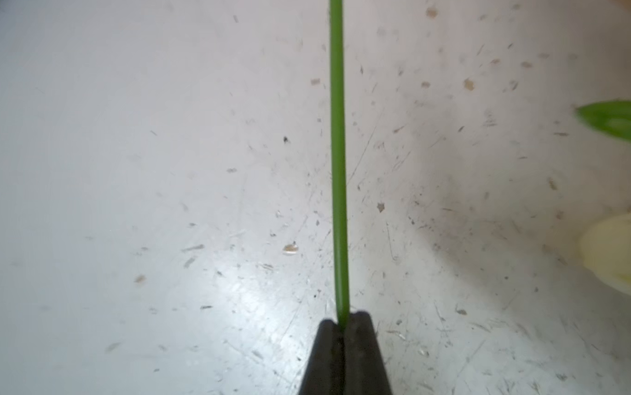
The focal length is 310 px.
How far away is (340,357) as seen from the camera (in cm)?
8.7

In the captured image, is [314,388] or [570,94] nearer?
[314,388]

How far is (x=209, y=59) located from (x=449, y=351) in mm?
207

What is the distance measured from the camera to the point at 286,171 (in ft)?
0.591

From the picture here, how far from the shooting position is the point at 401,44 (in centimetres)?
16.7

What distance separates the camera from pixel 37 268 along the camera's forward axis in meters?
0.211

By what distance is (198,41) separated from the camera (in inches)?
7.54

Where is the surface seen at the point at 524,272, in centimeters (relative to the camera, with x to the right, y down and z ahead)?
(10.8, 3.5, 15.6)

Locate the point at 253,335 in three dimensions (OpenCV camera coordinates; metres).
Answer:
(-0.033, 0.070, 0.184)

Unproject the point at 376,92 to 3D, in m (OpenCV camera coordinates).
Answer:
(0.036, -0.056, 0.170)

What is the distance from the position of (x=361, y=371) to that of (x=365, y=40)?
156mm

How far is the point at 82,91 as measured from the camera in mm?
207

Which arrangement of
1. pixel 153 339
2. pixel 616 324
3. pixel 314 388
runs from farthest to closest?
1. pixel 153 339
2. pixel 616 324
3. pixel 314 388

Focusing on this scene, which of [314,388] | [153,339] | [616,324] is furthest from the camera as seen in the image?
[153,339]

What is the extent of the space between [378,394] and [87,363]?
0.663 feet

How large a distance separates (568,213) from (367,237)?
104 millimetres

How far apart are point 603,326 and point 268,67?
21.9 centimetres

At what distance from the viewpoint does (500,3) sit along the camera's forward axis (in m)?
0.157

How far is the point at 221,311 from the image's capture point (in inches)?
7.37

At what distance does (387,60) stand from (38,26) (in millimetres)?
236

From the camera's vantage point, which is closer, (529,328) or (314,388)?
(314,388)

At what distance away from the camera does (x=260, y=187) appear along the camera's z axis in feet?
0.601
